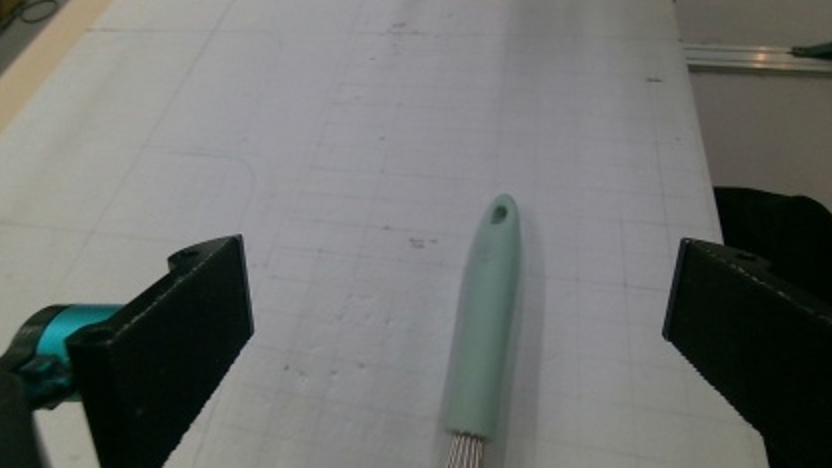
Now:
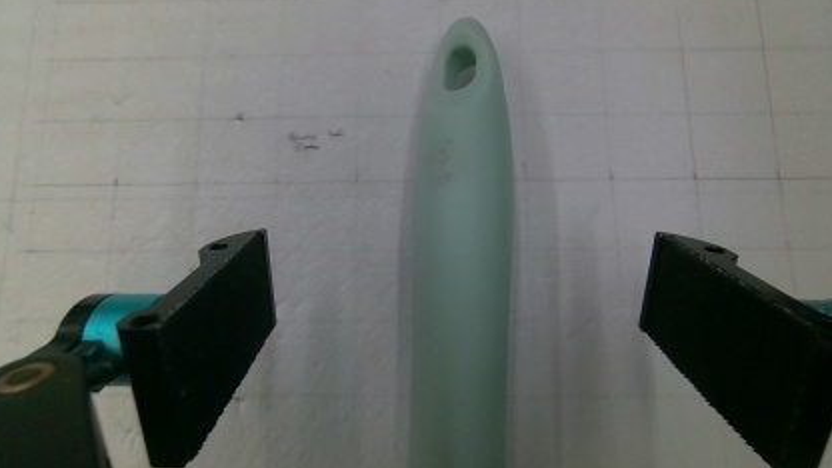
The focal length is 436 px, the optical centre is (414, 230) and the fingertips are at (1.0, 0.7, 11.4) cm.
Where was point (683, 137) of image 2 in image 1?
[619, 263]
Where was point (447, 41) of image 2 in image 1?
[494, 202]
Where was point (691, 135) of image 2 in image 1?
[623, 263]
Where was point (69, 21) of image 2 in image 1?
[315, 176]
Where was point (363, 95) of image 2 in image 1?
[450, 224]
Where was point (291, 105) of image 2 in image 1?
[413, 224]
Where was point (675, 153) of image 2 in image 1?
[614, 270]
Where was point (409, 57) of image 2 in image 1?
[475, 209]
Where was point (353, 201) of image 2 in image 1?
[437, 273]
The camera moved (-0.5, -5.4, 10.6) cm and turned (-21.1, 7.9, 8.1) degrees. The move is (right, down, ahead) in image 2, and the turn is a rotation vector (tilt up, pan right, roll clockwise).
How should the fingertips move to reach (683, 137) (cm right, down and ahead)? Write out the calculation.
Match in image 1: (619, 263)
Lens distortion: small
With the camera's turn undone = (619, 263) rotated by (21.1, -7.9, -8.1) degrees = (549, 76)
Shift in x = 549 − 683 = -134 px
Pixels from centre = 549 − 414 = 135 px
Depth = (focal length × move right − pixels from centre × move ahead) ÷ shift = (436 × (-0.5) − 135 × 10.6) ÷ (-134) = (-218 − 1431) ÷ (-134) = -1649 ÷ (-134) = 12.3 cm
Right of the camera = (x − centre x) × depth ÷ focal length = (683 − 414) × 12.3 ÷ 436 = 7.6 cm
Down from the camera = (y − centre y) × depth ÷ focal length = (137 − 230) × 12.3 ÷ 436 = -2.6 cm
Offset = (right, down, depth) − fingertips = (7.6, -2.6, 12.3) − (1.0, 0.7, 11.4) = (6.6, -3.3, 0.9) cm
Between the fingers? no
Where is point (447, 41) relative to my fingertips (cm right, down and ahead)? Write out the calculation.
Match in image 1: (494, 202)
Lens distortion: small, but the point shifts too little to triangulate reliably
Estimated depth ≈ 12.0 cm
Right of the camera = (x − centre x) × depth ÷ focal length = (447 − 414) × 12.0 ÷ 436 = 0.9 cm
Down from the camera = (y − centre y) × depth ÷ focal length = (41 − 230) × 12.0 ÷ 436 = -5.2 cm
Offset = (right, down, depth) − fingertips = (0.9, -5.2, 12.0) − (1.0, 0.7, 11.4) = (-0.1, -5.9, 0.6) cm
Between the fingers? no
